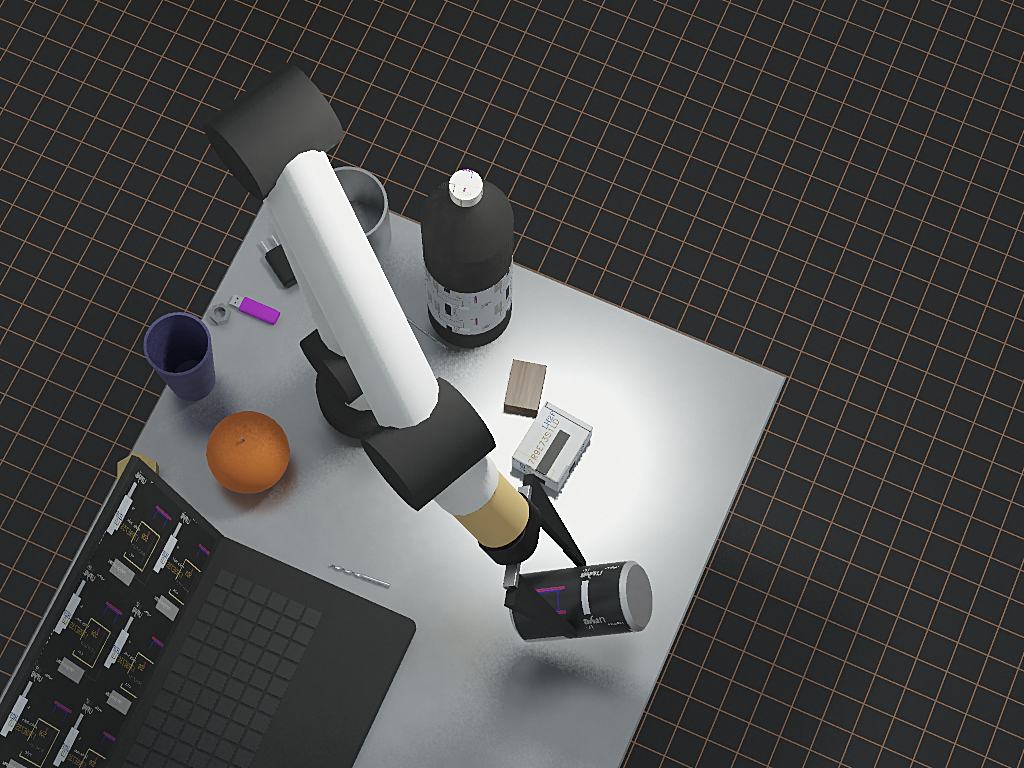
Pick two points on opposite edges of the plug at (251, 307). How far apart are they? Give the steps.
Actual size ≈ 5.4 cm
Opposite edges: (231, 299), (277, 318)
Size in pixels = √((277 - 231)² + (318 - 299)²) = 50 px
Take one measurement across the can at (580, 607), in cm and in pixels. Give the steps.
Actual size ≈ 6.4 cm
Opposite edges: (576, 567), (584, 636)
Size in pixels = √((584 - 576)² + (636 - 567)²) = 69 px
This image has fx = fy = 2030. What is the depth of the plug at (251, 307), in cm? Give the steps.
Distance from the camera = focal length × actual size / size in pixels = 2030 × 5.4 / 50 = 219.2 cm
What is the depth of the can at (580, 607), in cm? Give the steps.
Distance from the camera = focal length × actual size / size in pixels = 2030 × 6.4 / 69 = 188.3 cm
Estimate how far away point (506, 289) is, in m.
2.01
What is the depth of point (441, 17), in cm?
297.0
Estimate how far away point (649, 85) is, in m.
2.94
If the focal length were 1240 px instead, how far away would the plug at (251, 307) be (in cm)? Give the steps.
Distance from the camera = focal length × actual size / size in pixels = 1240 × 5.4 / 50 = 133.9 cm
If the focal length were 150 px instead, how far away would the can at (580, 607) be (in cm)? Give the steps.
Distance from the camera = focal length × actual size / size in pixels = 150 × 6.4 / 69 = 13.9 cm
